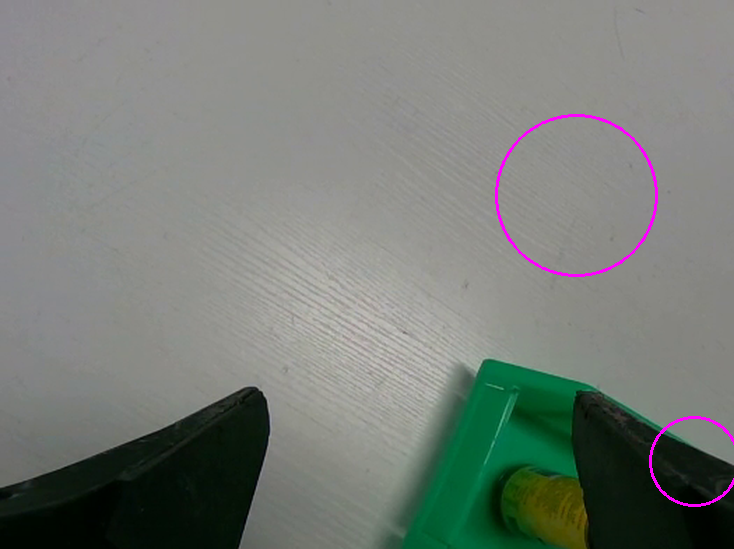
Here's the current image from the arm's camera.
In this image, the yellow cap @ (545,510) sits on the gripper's right.
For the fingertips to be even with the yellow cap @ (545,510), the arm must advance 3.2cm.
